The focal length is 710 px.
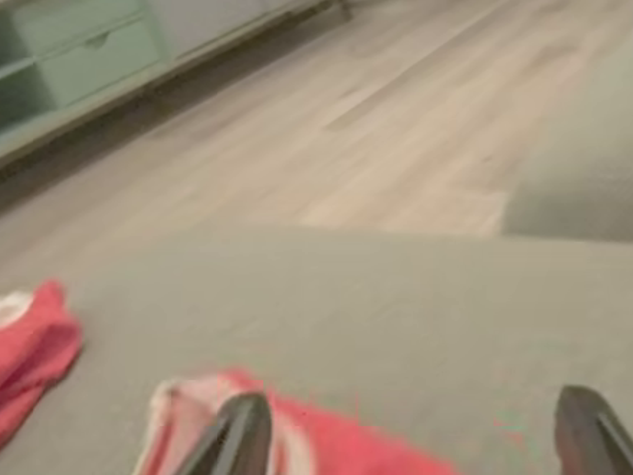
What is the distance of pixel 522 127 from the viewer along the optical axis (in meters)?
1.533

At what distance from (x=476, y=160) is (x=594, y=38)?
0.760 m

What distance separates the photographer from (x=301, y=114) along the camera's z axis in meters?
2.122

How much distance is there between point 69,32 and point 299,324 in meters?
2.119

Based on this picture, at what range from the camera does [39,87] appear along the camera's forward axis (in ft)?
7.295

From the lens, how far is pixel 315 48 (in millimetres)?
2862

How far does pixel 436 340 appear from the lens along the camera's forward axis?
28.8cm

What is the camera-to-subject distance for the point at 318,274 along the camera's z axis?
389mm

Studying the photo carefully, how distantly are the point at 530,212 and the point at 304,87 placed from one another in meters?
1.929

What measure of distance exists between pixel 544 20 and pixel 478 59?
334mm

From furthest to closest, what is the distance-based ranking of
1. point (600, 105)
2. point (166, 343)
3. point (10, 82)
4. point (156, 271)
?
point (10, 82) > point (600, 105) > point (156, 271) > point (166, 343)

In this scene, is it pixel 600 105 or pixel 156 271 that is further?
pixel 600 105

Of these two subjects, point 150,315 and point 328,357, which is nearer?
point 328,357

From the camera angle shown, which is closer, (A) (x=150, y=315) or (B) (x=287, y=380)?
(B) (x=287, y=380)

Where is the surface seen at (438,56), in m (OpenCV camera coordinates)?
(0.373, -0.540, 2.237)

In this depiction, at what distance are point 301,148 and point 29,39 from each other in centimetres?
86.6

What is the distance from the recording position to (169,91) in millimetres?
2949

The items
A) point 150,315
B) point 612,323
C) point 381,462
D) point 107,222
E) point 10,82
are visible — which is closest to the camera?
point 381,462

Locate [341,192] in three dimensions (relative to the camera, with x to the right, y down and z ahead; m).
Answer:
(0.055, -0.091, 1.513)

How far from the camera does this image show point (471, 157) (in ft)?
4.829

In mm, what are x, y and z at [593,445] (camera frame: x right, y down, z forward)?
(37, 27, 88)

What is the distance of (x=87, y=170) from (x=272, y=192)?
886 mm

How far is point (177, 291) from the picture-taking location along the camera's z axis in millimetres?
426
